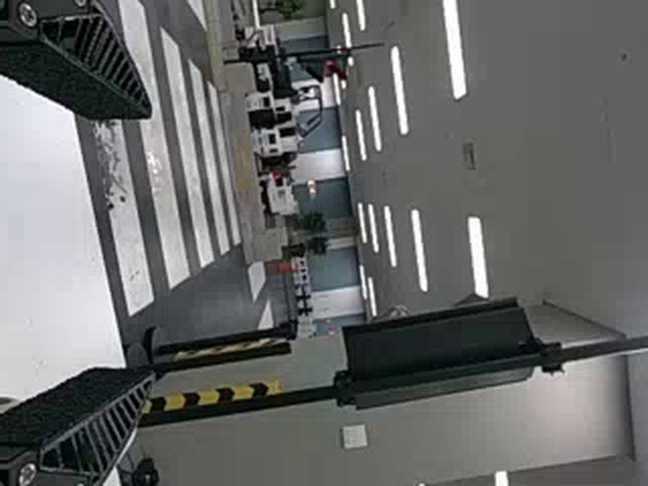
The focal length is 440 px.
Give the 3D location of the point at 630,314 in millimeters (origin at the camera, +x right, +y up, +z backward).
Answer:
(1620, -381, -2343)

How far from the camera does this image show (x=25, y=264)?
53.7 centimetres

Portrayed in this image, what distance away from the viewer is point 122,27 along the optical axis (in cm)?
299.4

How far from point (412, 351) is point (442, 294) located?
435.4 cm

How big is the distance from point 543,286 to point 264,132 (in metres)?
7.097

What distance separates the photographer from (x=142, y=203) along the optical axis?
9.575ft

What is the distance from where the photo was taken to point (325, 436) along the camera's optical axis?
2.438 meters

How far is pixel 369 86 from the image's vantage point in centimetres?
872.9

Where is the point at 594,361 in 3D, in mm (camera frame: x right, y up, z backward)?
(1489, -654, -2442)

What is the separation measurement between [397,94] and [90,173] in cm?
525.1

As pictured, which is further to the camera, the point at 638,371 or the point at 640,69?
the point at 638,371

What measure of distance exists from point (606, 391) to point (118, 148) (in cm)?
316.1

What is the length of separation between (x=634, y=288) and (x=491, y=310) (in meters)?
1.083

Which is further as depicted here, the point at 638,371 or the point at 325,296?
the point at 325,296

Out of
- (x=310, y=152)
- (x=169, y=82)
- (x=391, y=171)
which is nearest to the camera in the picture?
(x=169, y=82)

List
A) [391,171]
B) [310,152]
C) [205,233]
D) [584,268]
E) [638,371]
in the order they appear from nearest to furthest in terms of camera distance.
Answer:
1. [638,371]
2. [584,268]
3. [205,233]
4. [391,171]
5. [310,152]

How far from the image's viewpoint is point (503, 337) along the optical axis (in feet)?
5.593

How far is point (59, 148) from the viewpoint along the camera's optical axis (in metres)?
0.649

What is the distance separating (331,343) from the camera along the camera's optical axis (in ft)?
9.825

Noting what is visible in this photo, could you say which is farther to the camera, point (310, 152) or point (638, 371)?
point (310, 152)

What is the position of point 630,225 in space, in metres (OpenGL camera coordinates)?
(1.553, 0.087, -2.245)

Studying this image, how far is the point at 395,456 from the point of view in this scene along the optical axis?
2.440 m

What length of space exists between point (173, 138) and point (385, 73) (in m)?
4.613
